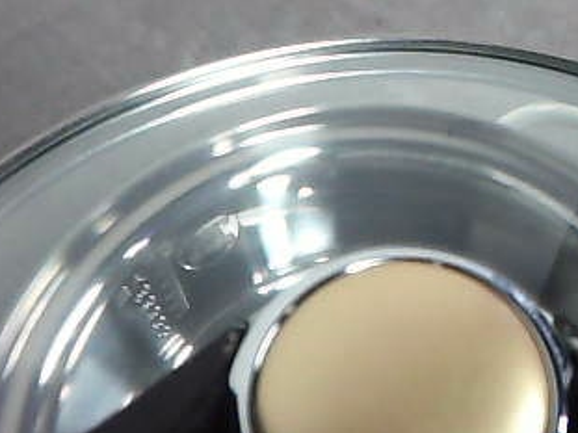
### How far apart, point to point, are the point at (480, 216) and the point at (173, 140)?
A. 15.3 cm B. 7.1 cm C. 3.3 cm
B

### How far apart, point to point, are the point at (316, 58) and the point at (194, 54)?
A. 35.5 cm B. 11.7 cm C. 20.4 cm
A

### How far apart, point to point, are the point at (404, 184) and the point at (374, 424)?
A. 5.4 cm B. 10.3 cm
B

### what depth is the point at (173, 140) at
A. 19.1 cm B. 31.7 cm C. 52.7 cm
A

### Which object, the point at (374, 424) or the point at (480, 216), has more distance to the camera?
A. the point at (374, 424) B. the point at (480, 216)
B

### Estimate depth: the point at (93, 93).
A. 52.5 cm B. 14.3 cm C. 27.3 cm
A

### Which is farther out, the point at (316, 58) or the point at (194, 54)?
A. the point at (194, 54) B. the point at (316, 58)
A

### How far does the camera sit from the point at (404, 184)?
A. 40.2 cm B. 19.2 cm C. 84.4 cm
B

